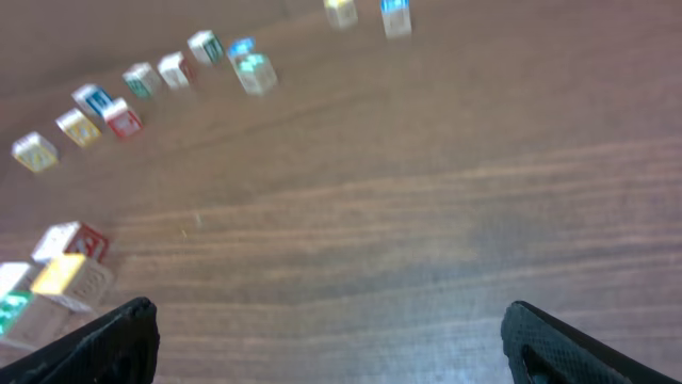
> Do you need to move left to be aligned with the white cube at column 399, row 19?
No.
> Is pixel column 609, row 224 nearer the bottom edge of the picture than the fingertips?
No.
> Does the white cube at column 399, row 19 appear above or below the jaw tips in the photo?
Above.
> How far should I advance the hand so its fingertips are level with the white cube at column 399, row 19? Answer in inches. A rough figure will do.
Approximately 14 in.
